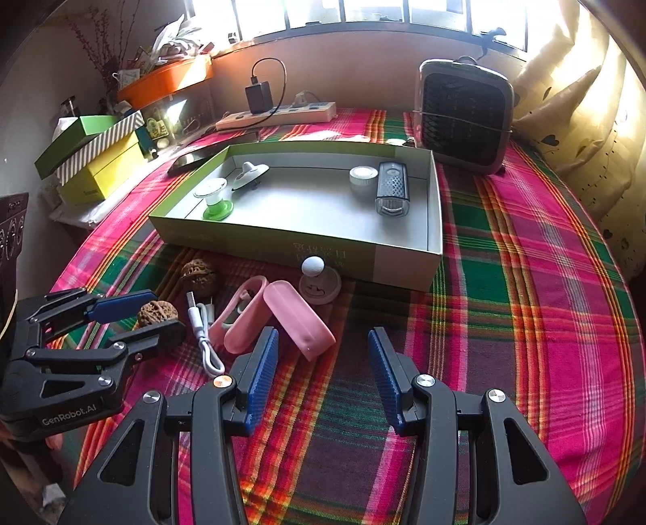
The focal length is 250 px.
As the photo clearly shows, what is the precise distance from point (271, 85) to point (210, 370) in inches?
25.52

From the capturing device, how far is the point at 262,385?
0.276 feet

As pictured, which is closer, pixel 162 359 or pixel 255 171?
pixel 162 359

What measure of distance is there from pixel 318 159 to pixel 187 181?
0.145 m

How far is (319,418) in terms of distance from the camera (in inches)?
4.34

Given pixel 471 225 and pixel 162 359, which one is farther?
pixel 471 225

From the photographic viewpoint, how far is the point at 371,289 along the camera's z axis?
0.158 meters

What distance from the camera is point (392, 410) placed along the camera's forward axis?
7.2cm

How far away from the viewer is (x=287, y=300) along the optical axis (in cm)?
13.2

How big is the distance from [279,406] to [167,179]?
1.249 feet

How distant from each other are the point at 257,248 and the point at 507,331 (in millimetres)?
178

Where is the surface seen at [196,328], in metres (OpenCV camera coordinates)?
(-0.076, 0.035, 0.135)

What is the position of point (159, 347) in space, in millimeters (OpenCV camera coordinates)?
(-94, 45, 118)

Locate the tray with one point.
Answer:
(434,210)

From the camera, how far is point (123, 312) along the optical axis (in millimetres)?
139

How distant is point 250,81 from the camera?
1.620 ft

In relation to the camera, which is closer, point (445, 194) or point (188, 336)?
point (188, 336)

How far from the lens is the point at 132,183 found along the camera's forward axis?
373 mm
